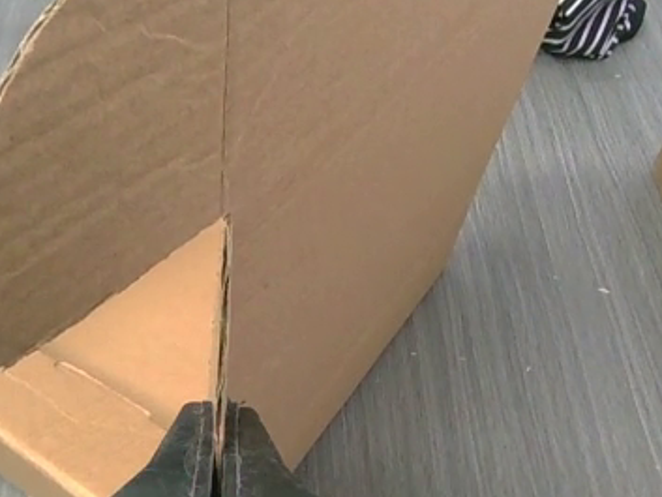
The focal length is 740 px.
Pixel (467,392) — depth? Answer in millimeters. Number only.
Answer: 414
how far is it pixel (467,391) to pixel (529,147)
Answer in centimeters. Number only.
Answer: 20.2
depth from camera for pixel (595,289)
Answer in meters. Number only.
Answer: 0.463
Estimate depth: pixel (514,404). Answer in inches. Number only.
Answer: 16.2
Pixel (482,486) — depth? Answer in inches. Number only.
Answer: 14.9
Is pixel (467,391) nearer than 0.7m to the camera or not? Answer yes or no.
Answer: yes
